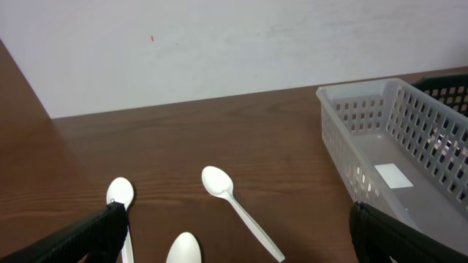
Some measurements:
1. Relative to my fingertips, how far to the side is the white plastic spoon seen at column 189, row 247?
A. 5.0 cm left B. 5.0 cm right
A
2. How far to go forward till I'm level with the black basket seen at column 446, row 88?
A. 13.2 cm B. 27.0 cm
B
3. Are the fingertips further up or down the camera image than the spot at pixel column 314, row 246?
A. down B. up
B
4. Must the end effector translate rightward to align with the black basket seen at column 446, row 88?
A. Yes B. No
A
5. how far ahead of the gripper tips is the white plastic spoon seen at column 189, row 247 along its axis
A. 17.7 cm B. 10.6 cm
B
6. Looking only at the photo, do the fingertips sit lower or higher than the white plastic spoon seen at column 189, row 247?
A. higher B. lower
A
